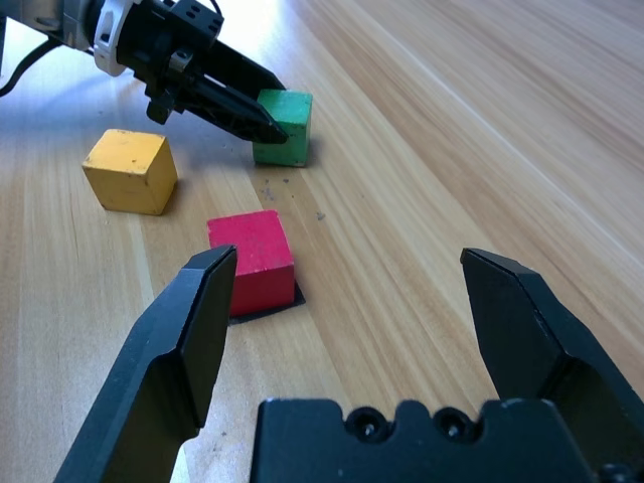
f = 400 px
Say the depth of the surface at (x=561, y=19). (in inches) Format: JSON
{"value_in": 20.2}
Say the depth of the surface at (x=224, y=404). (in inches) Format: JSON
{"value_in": 7.4}
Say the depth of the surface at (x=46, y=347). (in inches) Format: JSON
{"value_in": 7.8}
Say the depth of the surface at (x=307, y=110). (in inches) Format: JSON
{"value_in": 11.3}
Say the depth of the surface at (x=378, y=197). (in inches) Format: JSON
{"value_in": 11.2}
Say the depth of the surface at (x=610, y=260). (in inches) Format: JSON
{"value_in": 10.1}
